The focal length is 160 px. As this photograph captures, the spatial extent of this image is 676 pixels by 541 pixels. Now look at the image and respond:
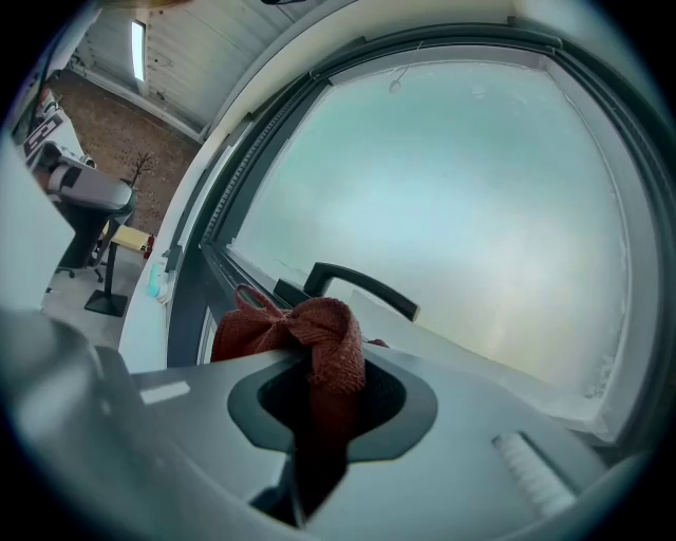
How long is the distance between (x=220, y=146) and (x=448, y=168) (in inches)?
120.46

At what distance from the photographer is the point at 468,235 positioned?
13.6 centimetres

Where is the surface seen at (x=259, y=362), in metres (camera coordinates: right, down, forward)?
(-0.038, 0.049, 0.067)

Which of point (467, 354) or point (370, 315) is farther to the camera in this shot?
point (370, 315)

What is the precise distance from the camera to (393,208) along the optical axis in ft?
0.619

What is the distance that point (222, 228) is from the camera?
0.387 meters

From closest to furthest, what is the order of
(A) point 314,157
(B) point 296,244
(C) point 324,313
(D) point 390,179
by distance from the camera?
(C) point 324,313
(D) point 390,179
(B) point 296,244
(A) point 314,157

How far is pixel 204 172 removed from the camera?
1.670m

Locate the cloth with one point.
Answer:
[318, 340]

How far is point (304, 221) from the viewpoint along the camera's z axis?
0.892 feet

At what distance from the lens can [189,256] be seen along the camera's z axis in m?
0.369

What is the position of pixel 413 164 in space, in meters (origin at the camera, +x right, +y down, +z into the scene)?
(0.106, -0.140, 0.189)

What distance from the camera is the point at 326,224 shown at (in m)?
0.241

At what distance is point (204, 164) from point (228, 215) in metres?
2.614

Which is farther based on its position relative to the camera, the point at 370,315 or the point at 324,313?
the point at 370,315

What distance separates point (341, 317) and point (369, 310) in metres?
0.104

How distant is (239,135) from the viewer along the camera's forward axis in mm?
1380

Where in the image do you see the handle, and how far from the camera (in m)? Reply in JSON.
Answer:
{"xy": [365, 280], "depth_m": 0.138}

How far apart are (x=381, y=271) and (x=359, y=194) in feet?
0.396
